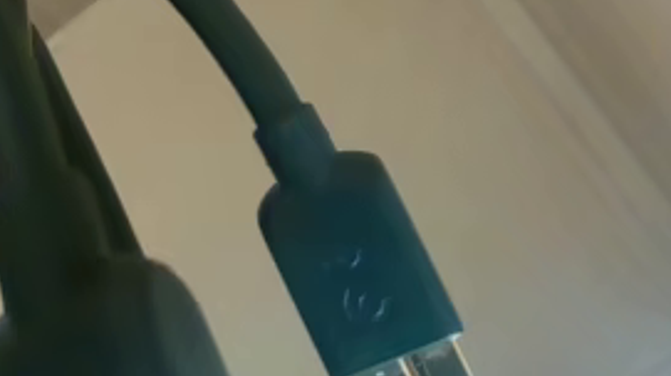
Is point <526, 258> nearer to the camera than point <33, 226>, or the other way round? point <33, 226>
Estimate the distance between the camera and point <446, 139>. Use centimetres. 85.5
How far off is point <439, 134> from whoever took this picture? Use centimetres. 85.4
So is point <231, 102> further from the camera than 30 cm, would you say? Yep
